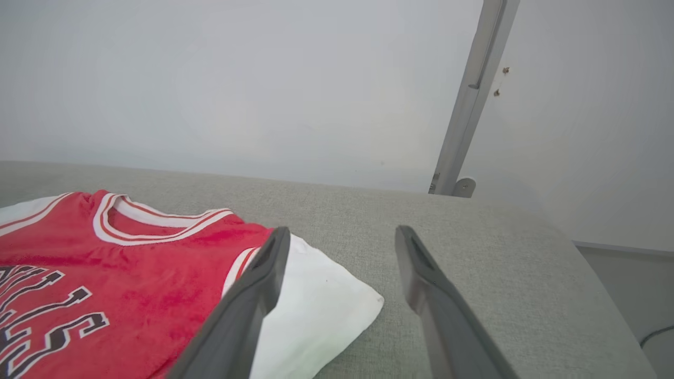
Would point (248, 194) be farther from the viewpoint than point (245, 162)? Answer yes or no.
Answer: no
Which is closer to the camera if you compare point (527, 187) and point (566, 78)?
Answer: point (566, 78)
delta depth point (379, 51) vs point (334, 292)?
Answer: 12.8 centimeters
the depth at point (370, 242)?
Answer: 29.3 centimeters
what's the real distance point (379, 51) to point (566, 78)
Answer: 30.4 centimeters
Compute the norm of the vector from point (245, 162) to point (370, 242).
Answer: 30.8 centimeters
